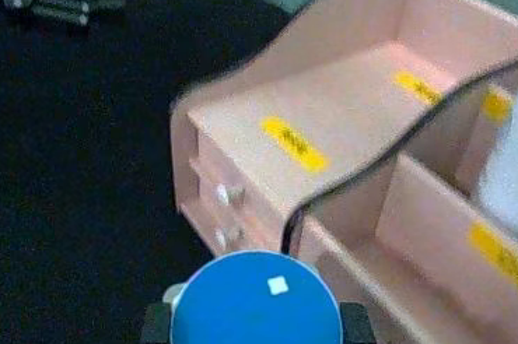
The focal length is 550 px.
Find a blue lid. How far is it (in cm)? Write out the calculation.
Location: (256, 327)
Edge pixels: (171, 334), (340, 334)
Size in pixels = 340 - 171 = 169 px
True size ~ 4.6 cm
Depth = focal length * true size / size in pixels = 550 * 4.6 / 169 = 15.0 cm
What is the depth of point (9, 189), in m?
0.394
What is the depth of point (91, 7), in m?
0.363
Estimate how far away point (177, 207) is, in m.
0.378
